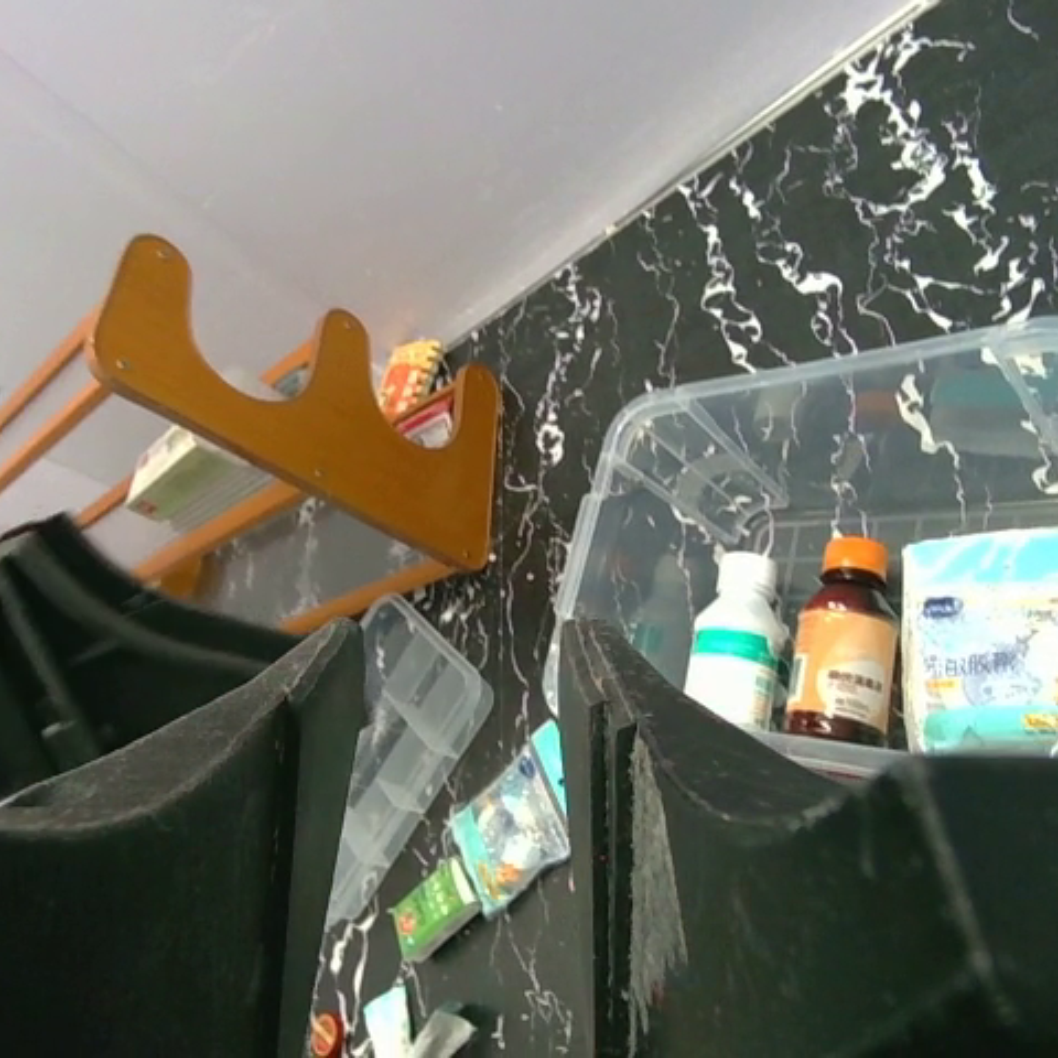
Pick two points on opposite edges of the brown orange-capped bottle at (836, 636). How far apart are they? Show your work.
Real size ≈ 4.1 cm
Edge pixels: (799, 631), (895, 645)
Apparent size = sqrt((895 - 799)^2 + (645 - 631)^2) = 97 px
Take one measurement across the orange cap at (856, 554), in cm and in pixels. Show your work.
Real size ≈ 2.7 cm
Edge pixels: (826, 551), (887, 558)
Apparent size = sqrt((887 - 826)^2 + (558 - 551)^2) = 61 px
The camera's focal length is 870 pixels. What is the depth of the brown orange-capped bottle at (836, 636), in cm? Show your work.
Depth = focal length * real size / apparent size = 870 * 4.1 / 97 = 36.8 cm
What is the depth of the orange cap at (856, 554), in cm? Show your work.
Depth = focal length * real size / apparent size = 870 * 2.7 / 61 = 38.5 cm
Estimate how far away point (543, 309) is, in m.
0.739
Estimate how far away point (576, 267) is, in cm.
72.9
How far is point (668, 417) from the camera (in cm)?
42.1
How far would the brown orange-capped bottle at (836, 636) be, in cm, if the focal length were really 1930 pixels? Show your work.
Depth = focal length * real size / apparent size = 1930 * 4.1 / 97 = 81.6 cm
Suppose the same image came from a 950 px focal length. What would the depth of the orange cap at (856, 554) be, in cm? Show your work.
Depth = focal length * real size / apparent size = 950 * 2.7 / 61 = 42.0 cm
